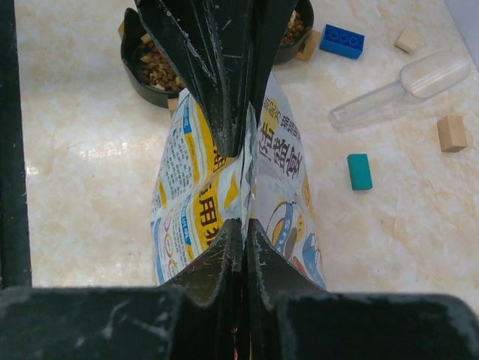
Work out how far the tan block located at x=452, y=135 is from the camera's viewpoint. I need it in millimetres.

474 mm

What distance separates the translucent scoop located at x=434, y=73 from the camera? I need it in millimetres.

467 mm

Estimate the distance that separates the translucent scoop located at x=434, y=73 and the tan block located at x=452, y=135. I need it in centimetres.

9.5 cm

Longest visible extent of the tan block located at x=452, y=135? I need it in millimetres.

57 mm

